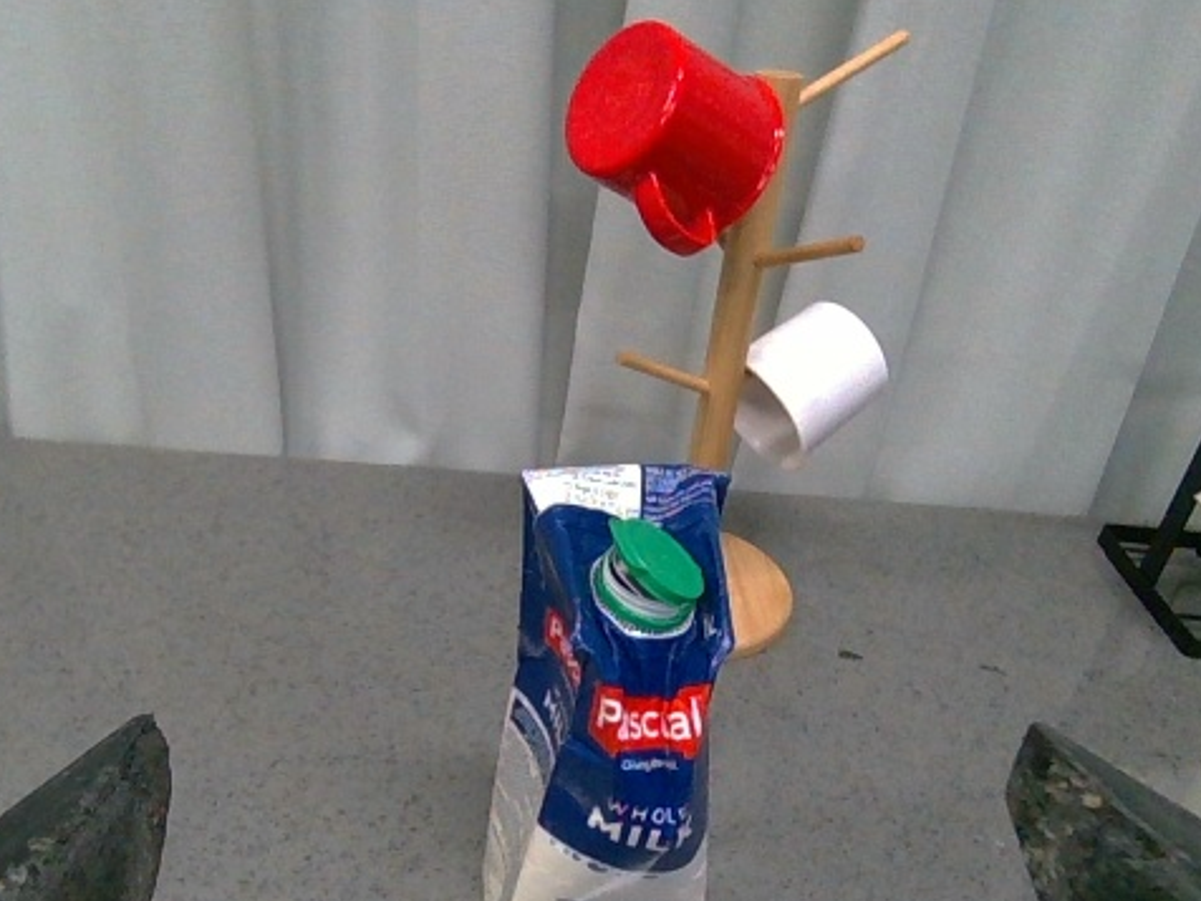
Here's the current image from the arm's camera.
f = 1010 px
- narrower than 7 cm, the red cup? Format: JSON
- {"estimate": false}
